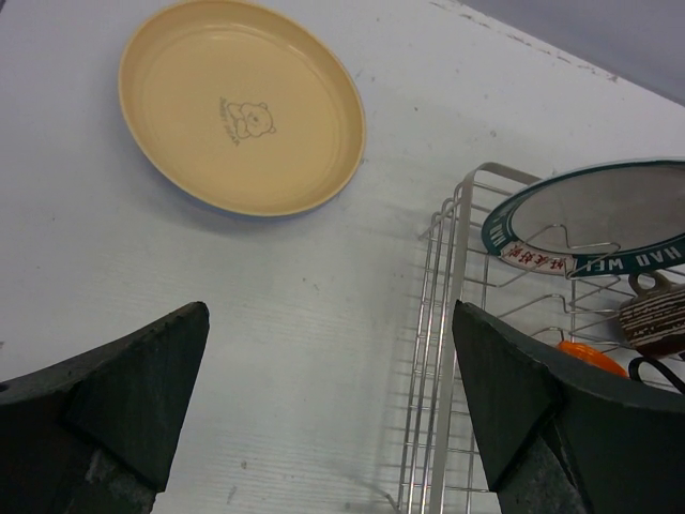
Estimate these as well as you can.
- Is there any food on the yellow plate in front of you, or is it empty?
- The yellow plate is empty.
- How far does the camera sit from point (535, 276)? In cm, please.
- That's 44.7 cm.
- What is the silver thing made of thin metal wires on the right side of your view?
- It is a wire dish rack.
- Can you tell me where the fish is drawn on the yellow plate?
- It's a bear, not a fish, near the middle.
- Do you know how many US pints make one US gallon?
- Eight pints
- What's the depth to point (188, 380)? In cm, please.
- 13.0 cm, roughly.
